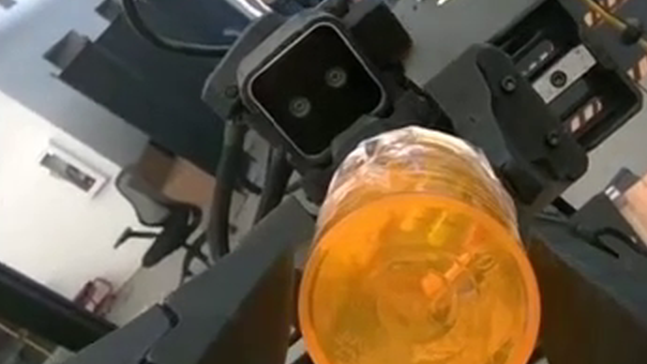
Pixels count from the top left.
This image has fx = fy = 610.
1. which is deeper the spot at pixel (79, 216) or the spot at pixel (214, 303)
the spot at pixel (79, 216)
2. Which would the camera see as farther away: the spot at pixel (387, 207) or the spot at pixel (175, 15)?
the spot at pixel (175, 15)
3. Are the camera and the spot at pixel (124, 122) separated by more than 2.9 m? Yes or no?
yes
